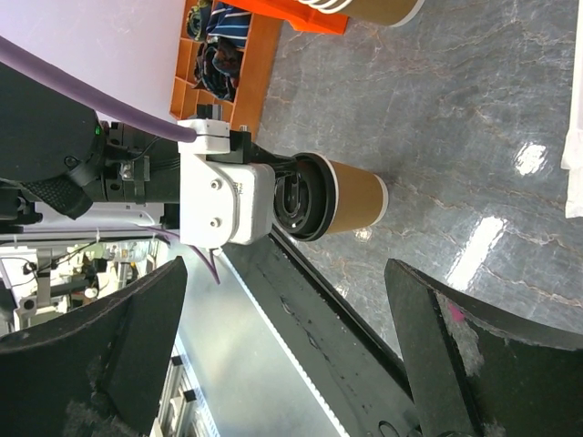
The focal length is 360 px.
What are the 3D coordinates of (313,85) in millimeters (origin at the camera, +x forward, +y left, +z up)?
(496, -33, 187)

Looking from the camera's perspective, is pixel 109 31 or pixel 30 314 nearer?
pixel 109 31

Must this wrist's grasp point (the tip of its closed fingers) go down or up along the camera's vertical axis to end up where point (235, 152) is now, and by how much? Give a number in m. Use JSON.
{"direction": "up", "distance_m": 0.054}

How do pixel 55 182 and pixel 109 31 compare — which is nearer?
pixel 55 182

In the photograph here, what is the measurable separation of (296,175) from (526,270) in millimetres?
209

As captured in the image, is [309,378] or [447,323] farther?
[309,378]

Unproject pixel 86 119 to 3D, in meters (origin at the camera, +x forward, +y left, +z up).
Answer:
(0.168, 0.097, 0.048)

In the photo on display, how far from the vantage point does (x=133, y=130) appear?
0.756 ft

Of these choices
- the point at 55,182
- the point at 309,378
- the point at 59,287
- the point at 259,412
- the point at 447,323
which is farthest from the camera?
the point at 59,287

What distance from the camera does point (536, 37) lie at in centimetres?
27.6

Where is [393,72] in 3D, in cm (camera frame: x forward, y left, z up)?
(38.6, -11.4, 16.0)

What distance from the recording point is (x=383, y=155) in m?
0.397

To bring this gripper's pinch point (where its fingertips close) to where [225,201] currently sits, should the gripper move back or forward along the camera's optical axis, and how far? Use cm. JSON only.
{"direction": "forward", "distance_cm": 3.1}

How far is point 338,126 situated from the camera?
457 mm

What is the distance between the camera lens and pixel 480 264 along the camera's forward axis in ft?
1.025

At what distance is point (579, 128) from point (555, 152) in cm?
2.4

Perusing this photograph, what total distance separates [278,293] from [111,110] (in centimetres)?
46.3

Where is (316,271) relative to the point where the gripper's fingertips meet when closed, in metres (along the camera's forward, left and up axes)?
(0.349, -0.039, -0.052)

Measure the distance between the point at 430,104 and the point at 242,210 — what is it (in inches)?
10.21

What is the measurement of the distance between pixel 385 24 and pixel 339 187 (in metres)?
0.191

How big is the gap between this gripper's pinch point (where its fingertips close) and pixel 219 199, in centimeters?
5.5

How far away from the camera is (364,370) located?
1.377 ft

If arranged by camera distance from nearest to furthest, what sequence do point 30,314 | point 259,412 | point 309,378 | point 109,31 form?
point 309,378
point 259,412
point 109,31
point 30,314

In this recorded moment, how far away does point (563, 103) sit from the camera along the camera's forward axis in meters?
0.263

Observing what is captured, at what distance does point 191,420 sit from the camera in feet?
2.856

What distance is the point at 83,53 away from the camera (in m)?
0.731

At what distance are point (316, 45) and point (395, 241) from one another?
29.6 cm
